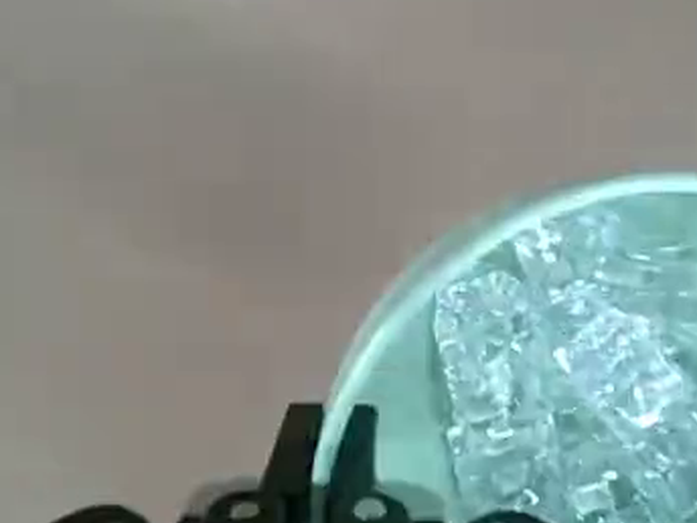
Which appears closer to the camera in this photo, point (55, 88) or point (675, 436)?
point (675, 436)

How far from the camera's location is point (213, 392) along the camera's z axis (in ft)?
1.587

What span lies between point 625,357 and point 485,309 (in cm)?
3.6

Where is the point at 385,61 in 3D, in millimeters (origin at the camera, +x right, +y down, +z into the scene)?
(20, -107, 414)

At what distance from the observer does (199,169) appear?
45.1cm

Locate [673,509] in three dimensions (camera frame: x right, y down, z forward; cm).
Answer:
(7.9, 6.0, 19.4)

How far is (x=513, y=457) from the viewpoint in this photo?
19.7 cm

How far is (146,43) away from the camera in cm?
44.1

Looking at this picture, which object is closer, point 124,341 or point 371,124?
point 371,124

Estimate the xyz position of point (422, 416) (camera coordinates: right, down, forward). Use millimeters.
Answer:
(18, 37, 192)

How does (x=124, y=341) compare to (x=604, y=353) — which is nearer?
(x=604, y=353)

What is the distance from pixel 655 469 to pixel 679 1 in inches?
10.70

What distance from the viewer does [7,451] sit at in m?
0.529

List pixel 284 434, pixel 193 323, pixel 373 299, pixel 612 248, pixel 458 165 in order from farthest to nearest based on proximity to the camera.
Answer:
pixel 193 323
pixel 373 299
pixel 458 165
pixel 612 248
pixel 284 434

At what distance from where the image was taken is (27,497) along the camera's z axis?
0.534m

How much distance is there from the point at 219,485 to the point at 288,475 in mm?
393

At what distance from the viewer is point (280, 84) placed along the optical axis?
42.9cm

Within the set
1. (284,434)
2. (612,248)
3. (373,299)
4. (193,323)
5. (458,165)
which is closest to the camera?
(284,434)

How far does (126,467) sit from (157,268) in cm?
13.3

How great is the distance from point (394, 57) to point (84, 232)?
21.4 cm

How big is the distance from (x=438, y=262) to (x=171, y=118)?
12.96 inches

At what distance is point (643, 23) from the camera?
0.382m

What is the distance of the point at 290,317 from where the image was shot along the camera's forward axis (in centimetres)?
46.0
